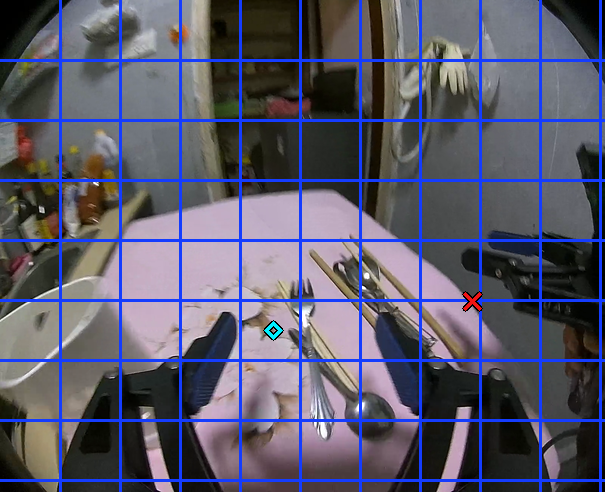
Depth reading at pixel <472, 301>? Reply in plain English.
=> Estimated at 72.1cm.
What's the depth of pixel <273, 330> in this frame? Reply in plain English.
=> 21.6cm from the camera.
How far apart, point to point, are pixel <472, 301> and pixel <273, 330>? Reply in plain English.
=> The distance is about 85.9cm.
